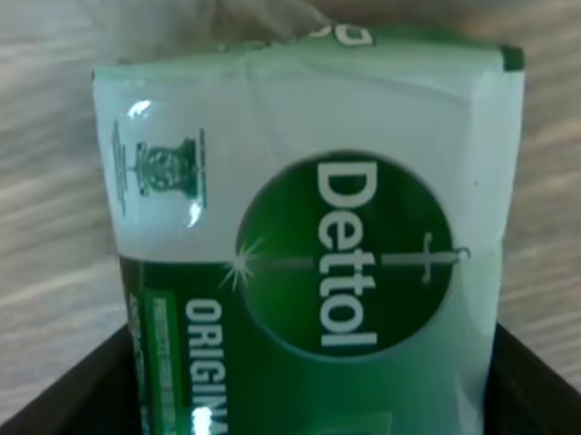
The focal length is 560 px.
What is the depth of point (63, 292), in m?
0.113
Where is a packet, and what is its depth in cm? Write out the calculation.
Position in the image: (307, 156)
Endpoints: (118, 243), (500, 243)
Apparent size = 500 - 118 = 382 px
Physical size ~ 4.8 cm
Depth = focal length * physical size / apparent size = 560 * 4.8 / 382 = 7.0 cm
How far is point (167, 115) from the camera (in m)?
0.067
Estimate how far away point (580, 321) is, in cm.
11.9
